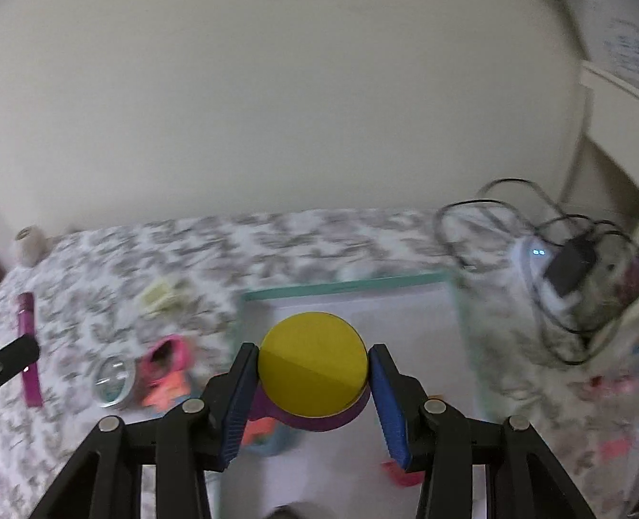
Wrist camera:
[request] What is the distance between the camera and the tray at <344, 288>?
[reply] Along the camera's viewing axis, the tray at <344, 288> is 12 inches out.
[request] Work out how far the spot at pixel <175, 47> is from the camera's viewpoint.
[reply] From the look of it, the spot at pixel <175, 47> is 12 inches from the camera.
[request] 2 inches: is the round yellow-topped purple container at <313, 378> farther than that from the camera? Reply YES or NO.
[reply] YES
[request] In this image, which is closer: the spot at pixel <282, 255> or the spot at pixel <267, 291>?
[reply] Of the two, the spot at pixel <282, 255> and the spot at pixel <267, 291>, the one nearest the camera is the spot at pixel <267, 291>.
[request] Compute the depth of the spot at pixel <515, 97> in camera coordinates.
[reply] In camera coordinates, the spot at pixel <515, 97> has a depth of 12 inches.
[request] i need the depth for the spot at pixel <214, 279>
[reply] From the viewpoint of this photo, the spot at pixel <214, 279> is 14 inches away.
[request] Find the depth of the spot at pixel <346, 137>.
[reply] The spot at pixel <346, 137> lies at roughly 16 inches from the camera.
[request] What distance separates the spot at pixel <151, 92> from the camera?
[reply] Seen from the camera, the spot at pixel <151, 92> lies at a depth of 14 inches.
